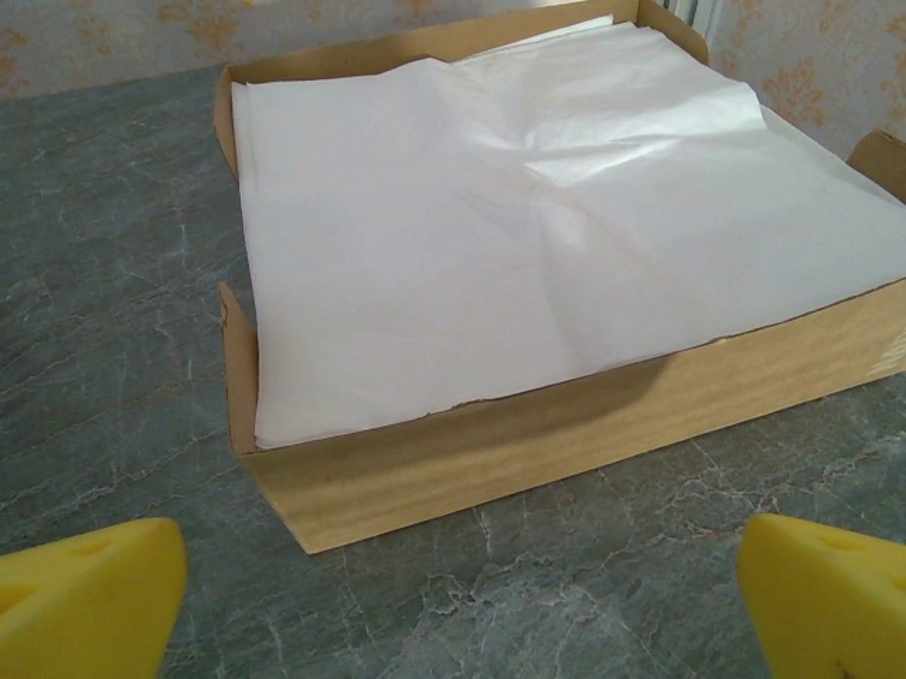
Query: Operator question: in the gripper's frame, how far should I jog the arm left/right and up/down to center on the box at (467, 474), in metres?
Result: 0.002 to the right, 0.025 down
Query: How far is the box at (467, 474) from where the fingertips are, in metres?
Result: 0.053
